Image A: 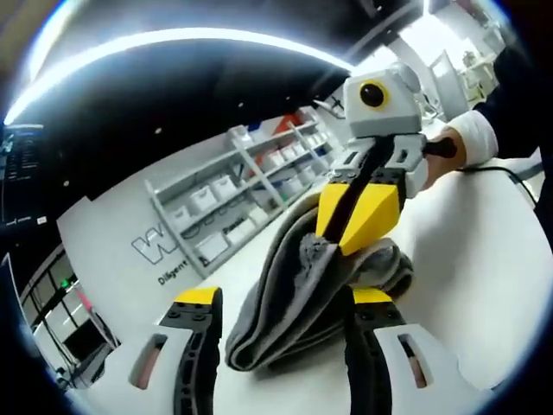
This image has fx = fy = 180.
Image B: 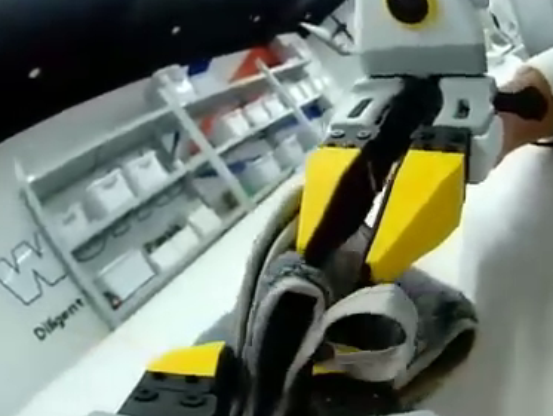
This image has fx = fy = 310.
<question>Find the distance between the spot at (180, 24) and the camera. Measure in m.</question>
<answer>Roughly 2.92 m from the viewpoint.</answer>
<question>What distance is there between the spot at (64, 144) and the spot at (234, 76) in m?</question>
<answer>Straight line: 2.64 m.</answer>
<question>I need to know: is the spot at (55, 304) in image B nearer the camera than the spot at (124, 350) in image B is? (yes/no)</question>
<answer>No.</answer>
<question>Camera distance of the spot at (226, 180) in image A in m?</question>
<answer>That's 2.41 m.</answer>
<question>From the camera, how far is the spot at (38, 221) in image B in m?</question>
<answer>Looks like 2.11 m.</answer>
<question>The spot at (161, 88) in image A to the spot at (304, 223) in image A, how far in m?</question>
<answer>About 2.53 m, straight-line.</answer>
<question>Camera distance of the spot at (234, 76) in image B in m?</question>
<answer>The depth is 4.27 m.</answer>
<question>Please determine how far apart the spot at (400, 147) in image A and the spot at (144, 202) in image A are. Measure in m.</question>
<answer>Somewhere around 3.00 m.</answer>
